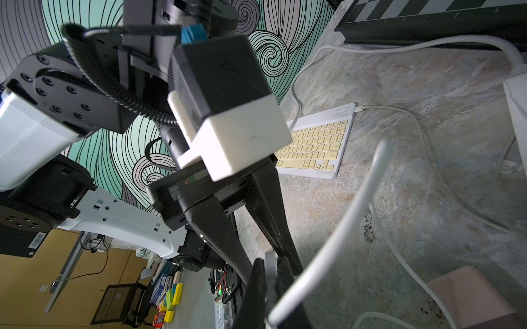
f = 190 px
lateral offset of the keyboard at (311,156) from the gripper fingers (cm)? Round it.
Right: 9 cm.
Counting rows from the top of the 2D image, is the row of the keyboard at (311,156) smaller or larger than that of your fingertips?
Smaller.
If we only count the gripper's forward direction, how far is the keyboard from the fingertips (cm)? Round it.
Around 30 cm.
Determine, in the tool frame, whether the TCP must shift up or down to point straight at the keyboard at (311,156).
Down.
